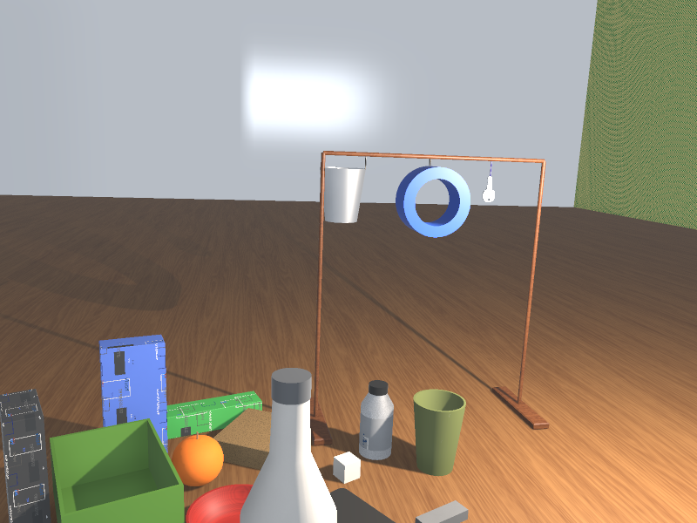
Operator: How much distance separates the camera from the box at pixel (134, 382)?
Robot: 83.0 centimeters
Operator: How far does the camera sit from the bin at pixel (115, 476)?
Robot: 80.5 centimeters
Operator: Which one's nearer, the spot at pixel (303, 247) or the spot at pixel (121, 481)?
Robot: the spot at pixel (121, 481)
